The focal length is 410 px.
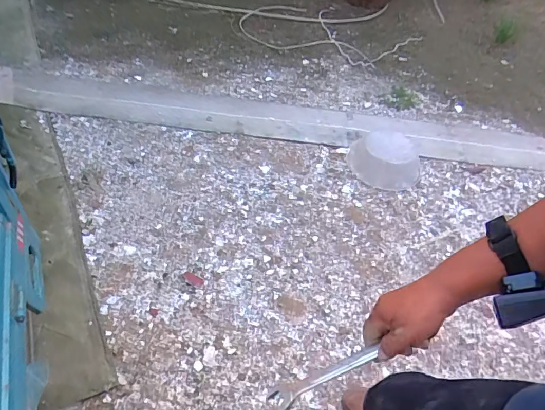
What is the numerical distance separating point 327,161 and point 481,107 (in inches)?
36.38

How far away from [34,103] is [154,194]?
2.548 feet

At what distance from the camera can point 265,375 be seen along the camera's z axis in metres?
1.12

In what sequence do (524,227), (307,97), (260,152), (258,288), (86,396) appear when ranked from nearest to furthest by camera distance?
(524,227)
(86,396)
(258,288)
(260,152)
(307,97)

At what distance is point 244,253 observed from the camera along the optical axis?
1.44 metres

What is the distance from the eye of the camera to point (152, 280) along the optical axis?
4.221 feet

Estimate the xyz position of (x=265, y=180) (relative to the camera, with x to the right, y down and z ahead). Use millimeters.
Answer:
(-28, -102, 1683)

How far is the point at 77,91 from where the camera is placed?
1924mm

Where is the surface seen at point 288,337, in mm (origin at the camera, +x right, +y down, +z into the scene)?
(51, 407, 1253)

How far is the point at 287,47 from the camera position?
2.24m

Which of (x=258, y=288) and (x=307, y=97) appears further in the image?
(x=307, y=97)

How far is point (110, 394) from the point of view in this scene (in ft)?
3.52

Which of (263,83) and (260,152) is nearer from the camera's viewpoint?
(260,152)

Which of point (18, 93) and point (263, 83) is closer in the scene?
point (18, 93)

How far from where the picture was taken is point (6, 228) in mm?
736

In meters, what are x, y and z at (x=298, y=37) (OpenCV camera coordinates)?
(0.141, -0.919, 2.253)

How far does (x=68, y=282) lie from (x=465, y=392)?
1.16 meters

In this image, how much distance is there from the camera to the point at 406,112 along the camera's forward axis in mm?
1956

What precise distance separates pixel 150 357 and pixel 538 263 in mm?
1039

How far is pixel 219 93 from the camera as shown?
205.8 cm

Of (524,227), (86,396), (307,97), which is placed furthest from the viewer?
(307,97)

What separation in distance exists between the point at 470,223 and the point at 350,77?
0.98m

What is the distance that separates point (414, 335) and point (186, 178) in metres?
1.33
